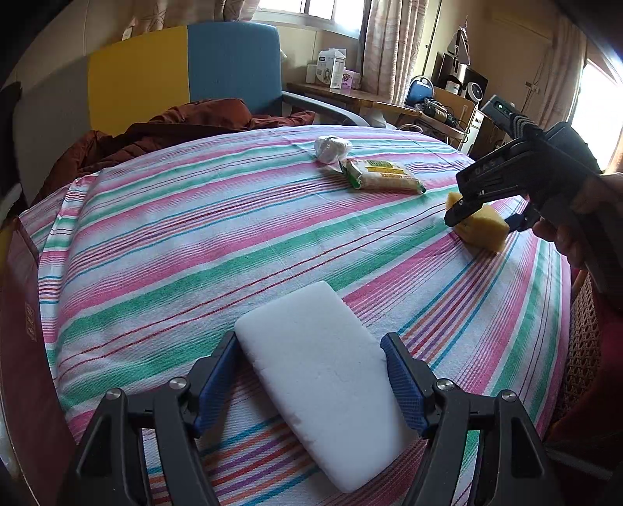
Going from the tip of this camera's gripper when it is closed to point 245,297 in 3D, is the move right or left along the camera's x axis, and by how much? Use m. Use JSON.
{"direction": "left", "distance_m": 0.038}

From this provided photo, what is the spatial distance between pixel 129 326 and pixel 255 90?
37.20 inches

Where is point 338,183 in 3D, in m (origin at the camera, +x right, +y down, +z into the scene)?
(0.033, -0.102, 0.257)

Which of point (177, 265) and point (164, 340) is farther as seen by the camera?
point (177, 265)

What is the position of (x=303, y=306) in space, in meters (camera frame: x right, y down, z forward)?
(-0.003, 0.017, 0.117)

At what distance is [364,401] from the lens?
8.8cm

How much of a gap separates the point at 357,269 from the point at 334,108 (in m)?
0.714

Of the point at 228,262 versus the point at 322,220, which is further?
the point at 322,220

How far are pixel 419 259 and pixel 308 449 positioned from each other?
0.542 ft

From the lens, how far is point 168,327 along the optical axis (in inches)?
4.61

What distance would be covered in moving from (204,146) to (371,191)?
247mm

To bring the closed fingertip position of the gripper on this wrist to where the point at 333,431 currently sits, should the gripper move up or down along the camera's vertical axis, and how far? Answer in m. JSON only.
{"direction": "down", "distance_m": 0.028}

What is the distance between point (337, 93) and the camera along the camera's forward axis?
2.546ft

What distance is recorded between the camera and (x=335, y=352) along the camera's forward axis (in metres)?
0.103

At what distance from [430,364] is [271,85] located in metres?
1.023

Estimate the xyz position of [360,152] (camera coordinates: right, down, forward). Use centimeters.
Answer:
(8.0, -19.2, 34.2)

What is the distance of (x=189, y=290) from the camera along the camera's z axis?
0.449 ft

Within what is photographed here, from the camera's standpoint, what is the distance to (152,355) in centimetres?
10.4

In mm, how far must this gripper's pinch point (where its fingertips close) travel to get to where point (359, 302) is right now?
40

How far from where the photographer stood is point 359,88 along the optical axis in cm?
114.9

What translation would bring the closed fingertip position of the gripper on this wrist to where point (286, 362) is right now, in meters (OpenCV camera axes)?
(-0.010, 0.004, -0.033)

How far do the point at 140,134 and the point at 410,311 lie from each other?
0.540 m

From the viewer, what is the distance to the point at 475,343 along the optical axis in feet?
0.438

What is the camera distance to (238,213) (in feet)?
0.642

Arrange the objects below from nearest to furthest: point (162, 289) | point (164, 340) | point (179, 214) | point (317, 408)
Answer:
point (317, 408) → point (164, 340) → point (162, 289) → point (179, 214)

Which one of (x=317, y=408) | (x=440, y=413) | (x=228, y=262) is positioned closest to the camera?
(x=440, y=413)

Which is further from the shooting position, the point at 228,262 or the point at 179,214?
the point at 179,214
